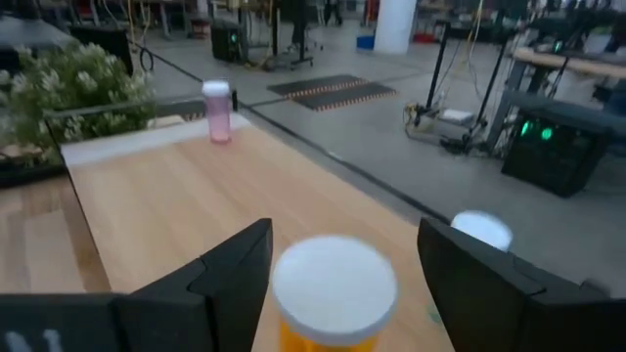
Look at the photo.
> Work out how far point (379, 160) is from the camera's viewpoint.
About 2512 millimetres.
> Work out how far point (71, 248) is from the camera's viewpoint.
About 398 millimetres.
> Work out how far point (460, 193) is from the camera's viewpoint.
About 2179 millimetres.
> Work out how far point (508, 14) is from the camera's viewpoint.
About 2915 millimetres.
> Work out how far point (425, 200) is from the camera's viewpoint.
About 2066 millimetres.
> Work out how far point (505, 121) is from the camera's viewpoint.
About 2670 millimetres.
